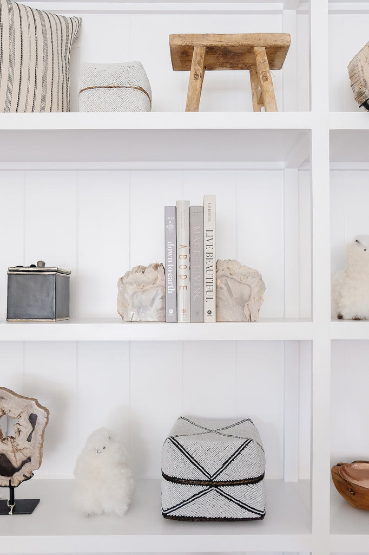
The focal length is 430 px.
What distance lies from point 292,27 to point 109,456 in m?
1.21

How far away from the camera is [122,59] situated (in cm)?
119

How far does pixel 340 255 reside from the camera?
3.98 feet

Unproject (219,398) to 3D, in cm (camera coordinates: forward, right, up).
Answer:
(120, 10, -34)

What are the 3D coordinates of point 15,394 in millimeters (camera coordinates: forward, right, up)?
(1019, -400, -276)

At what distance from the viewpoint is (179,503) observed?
0.95 m

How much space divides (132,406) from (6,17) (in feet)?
3.37

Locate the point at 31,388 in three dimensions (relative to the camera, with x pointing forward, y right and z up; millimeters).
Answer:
(1193, -423, -308)

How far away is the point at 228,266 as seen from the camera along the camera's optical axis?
0.97m

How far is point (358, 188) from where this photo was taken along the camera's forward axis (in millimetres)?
1213

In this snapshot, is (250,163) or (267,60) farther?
(250,163)

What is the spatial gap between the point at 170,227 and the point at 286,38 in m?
0.50

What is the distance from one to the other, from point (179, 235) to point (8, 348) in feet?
2.00

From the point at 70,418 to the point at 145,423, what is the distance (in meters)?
0.21

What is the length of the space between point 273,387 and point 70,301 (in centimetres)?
61

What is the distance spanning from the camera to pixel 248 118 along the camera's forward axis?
0.91m

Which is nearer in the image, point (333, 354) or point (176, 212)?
point (176, 212)

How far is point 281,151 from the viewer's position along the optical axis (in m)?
1.08

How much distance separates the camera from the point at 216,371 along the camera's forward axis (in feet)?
3.95

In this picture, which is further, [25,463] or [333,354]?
[333,354]

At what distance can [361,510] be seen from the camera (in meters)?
1.02
